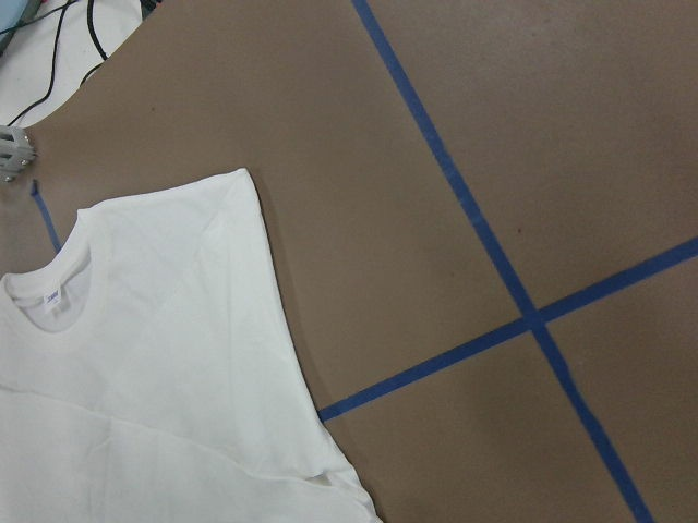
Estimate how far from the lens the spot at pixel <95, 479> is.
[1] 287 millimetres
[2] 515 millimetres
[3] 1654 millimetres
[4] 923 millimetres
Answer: [2]
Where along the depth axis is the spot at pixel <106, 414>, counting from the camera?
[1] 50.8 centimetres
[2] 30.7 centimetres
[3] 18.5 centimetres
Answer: [1]
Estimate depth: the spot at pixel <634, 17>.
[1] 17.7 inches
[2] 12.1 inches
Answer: [2]
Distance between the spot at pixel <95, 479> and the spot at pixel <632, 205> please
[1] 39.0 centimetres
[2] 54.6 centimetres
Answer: [2]
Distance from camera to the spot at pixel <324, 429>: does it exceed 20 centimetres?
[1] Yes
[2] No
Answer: [1]
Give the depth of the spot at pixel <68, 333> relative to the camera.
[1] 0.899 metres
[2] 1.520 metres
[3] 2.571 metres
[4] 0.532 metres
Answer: [4]
